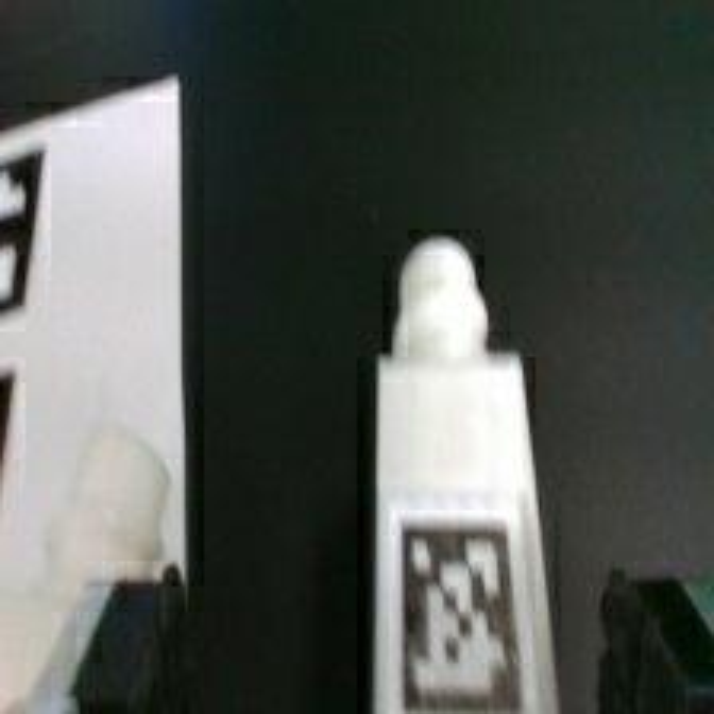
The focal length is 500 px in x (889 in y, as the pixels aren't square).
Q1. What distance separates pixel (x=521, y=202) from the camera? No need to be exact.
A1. 17 centimetres

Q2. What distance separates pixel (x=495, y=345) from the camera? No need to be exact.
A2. 15 centimetres

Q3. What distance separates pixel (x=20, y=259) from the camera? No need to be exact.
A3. 17 centimetres

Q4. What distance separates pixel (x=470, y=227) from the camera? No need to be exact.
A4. 16 centimetres

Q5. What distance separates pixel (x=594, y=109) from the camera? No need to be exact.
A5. 18 centimetres

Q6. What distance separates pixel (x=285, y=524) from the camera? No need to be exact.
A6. 13 centimetres

